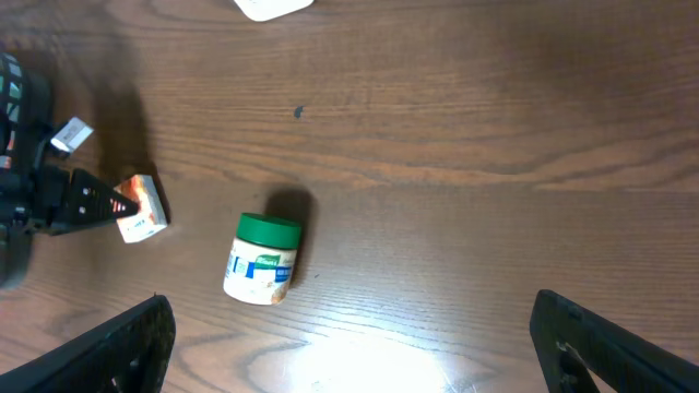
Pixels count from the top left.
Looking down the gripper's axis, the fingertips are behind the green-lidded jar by twenty-three centimetres.
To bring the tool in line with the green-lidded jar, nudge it left.
